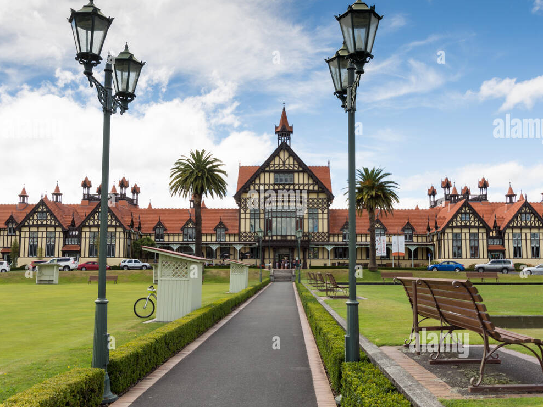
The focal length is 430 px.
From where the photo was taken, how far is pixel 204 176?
45.7m

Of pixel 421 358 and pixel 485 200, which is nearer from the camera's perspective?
pixel 421 358

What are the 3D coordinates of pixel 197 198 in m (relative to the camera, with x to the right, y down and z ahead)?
(-7.75, -0.48, 45.72)

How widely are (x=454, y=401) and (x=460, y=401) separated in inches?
2.3

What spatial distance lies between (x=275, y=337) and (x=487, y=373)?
18.7ft

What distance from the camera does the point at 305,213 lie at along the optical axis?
5611cm

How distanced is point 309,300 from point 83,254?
52057mm

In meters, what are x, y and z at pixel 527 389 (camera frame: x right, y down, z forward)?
(2.93, 2.12, 4.82)

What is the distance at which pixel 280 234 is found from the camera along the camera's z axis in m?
56.4

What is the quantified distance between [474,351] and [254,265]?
163 feet

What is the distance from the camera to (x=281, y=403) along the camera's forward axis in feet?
18.7

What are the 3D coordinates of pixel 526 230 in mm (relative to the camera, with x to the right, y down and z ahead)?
(34380, 3656, 57860)

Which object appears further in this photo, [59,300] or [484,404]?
[59,300]

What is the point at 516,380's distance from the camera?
5.25 meters

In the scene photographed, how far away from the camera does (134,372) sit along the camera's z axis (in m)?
6.73

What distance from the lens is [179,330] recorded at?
30.9ft

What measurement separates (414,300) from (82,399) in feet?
17.7

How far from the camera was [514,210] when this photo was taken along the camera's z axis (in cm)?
5861

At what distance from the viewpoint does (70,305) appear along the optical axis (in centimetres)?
1844

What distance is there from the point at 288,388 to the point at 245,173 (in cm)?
5651

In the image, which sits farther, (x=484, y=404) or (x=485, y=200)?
(x=485, y=200)

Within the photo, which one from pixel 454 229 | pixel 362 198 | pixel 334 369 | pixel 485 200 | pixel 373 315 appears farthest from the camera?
pixel 485 200

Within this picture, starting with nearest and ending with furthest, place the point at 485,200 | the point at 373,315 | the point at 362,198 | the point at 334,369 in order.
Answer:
the point at 334,369, the point at 373,315, the point at 362,198, the point at 485,200
